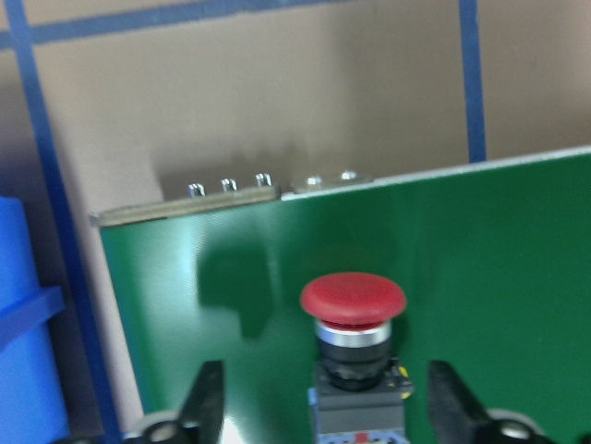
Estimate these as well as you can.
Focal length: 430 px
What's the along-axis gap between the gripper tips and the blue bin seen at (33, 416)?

approximately 0.062 m

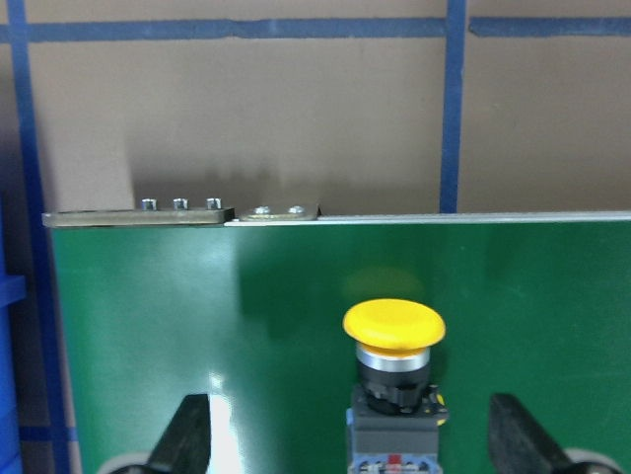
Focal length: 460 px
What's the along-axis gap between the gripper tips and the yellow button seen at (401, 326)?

approximately 0.029 m

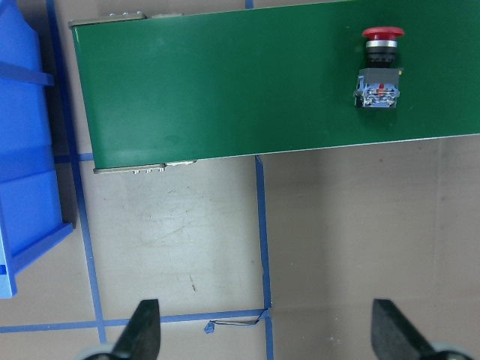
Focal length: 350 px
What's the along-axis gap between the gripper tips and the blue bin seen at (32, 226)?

approximately 0.230 m

